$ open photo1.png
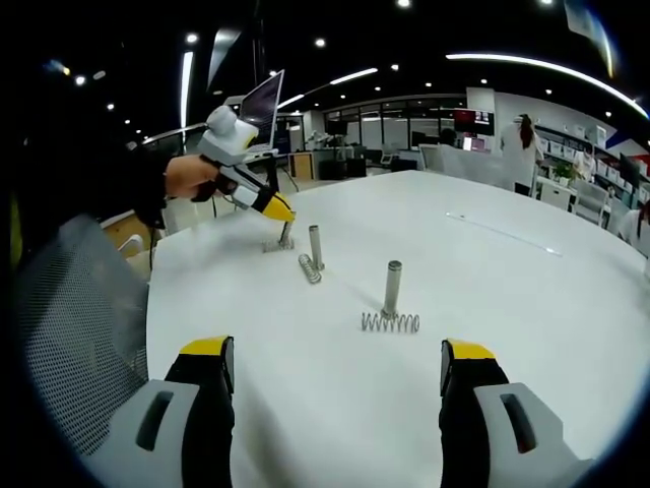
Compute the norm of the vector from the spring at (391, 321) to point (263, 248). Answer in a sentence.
I get 24.1 centimetres.
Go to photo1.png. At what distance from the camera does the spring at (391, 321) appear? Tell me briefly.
Roughly 19.0 centimetres from the viewpoint.
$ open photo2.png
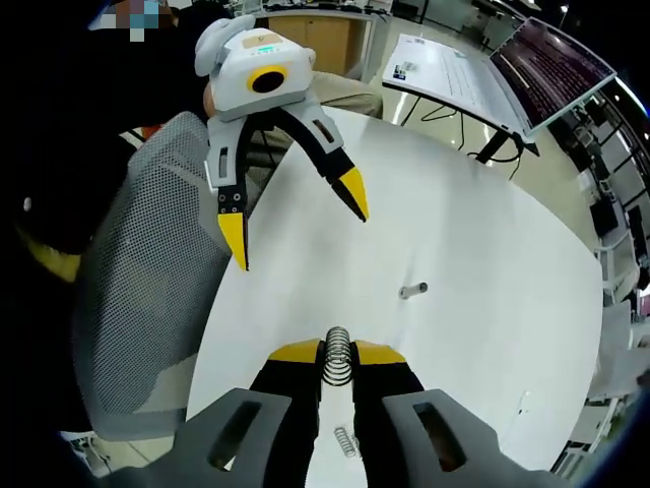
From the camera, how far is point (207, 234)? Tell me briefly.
About 25.8 centimetres.
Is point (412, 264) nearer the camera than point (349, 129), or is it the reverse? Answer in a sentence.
Point (412, 264) is nearer.
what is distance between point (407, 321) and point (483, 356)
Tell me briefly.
About 15.5 centimetres.
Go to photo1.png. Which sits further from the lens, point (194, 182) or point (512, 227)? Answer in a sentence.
It's point (512, 227).
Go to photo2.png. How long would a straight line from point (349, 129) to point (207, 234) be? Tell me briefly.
Approximately 30.4 centimetres.
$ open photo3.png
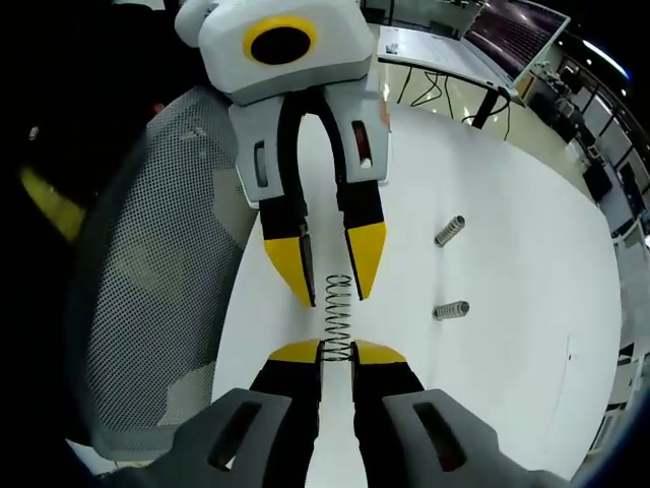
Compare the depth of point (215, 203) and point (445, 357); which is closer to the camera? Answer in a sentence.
Point (445, 357) is closest.
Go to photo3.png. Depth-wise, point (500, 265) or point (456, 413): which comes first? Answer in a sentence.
That would be point (456, 413).
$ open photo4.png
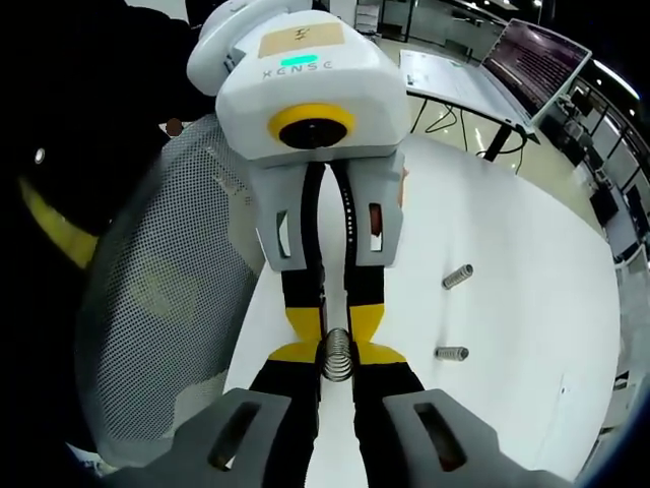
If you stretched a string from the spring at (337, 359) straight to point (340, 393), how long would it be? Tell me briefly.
13.9 centimetres or so.
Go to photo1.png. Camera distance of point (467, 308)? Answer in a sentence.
I'd say 18.9 centimetres.
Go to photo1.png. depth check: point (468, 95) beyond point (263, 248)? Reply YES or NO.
YES
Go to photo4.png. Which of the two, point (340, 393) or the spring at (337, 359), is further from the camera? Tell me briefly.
Probably point (340, 393).
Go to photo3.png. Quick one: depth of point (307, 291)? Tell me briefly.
12.5 centimetres or so.
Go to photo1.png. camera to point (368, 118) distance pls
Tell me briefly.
Looks like 525.7 centimetres.
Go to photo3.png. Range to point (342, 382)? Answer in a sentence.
Point (342, 382) sits about 19.3 centimetres away.
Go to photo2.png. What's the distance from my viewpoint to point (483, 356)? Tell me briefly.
24.2 centimetres, roughly.
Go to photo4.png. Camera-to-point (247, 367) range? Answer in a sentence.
I'd say 21.1 centimetres.
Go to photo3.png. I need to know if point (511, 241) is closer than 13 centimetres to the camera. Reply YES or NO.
NO
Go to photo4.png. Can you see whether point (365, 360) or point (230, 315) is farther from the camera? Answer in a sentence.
Point (230, 315), it's more distant.
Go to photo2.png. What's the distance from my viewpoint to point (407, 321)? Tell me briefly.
About 25.8 centimetres from the camera.
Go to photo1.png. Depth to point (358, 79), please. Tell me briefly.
405.5 centimetres or so.
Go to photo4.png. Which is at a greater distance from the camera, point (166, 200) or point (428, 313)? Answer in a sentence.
That would be point (428, 313).
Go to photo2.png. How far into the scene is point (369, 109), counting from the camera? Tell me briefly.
Approximately 66.4 centimetres.
